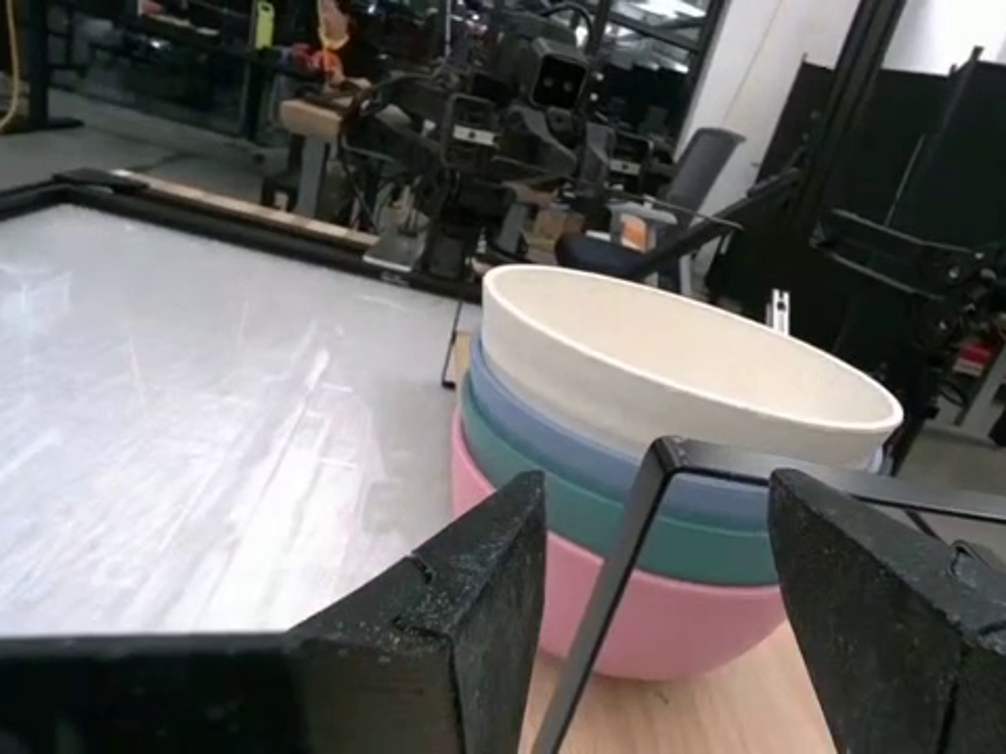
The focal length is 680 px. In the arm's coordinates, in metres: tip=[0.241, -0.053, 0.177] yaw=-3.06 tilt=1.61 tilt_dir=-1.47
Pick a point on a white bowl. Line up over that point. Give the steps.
White bowl: at (575, 317)
Going straight down, the gripper lands: below the image
Gap right in the image ≈ -0.017 m
Gap up in the image ≈ 0.195 m
Image right, in the arm's axes = (cos(yaw), sin(yaw)) = (cos(-3.06), sin(-3.06)) = (-0.997, -0.082)
Image up, in the arm's axes = (-sin(yaw), cos(yaw)) = (0.082, -0.997)
Move = gap right × image right + gap up × image up = -0.017 × (-0.997, -0.082) + 0.195 × (0.082, -0.997) = (0.033, -0.193) m
Goal = tip + move = (0.241, -0.053) + (0.033, -0.193) = (0.274, -0.246) m
Length of the move = √(0.033² + (-0.193)²) = 0.196 m
Lined up to begin with (within 0.02 m)? 0.196 ≥ 0.02, so no
